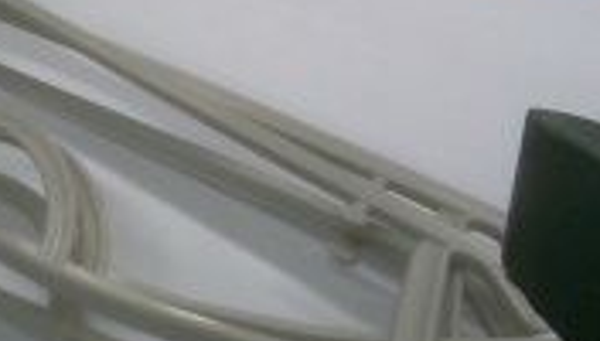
### Figure out the depth difference between the spot at column 489, row 35 and the closer spot at column 427, row 322
7.2 inches.

### Please tell me the depth of the spot at column 49, row 28 as seen from the camera.
14.2 inches.

### From where the camera sits, does the spot at column 557, row 260 lie nearer than the spot at column 25, row 80? Return a boolean.
True

### Depth estimate for the spot at column 383, row 161, please.
11.8 inches.

### How far is the spot at column 281, row 223 from where the picture was taken?
11.3 inches.

